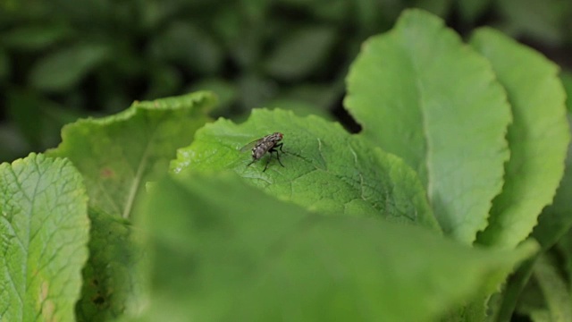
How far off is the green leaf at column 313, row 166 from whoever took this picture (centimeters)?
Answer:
23.5
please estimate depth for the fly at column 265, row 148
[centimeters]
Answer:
23.4
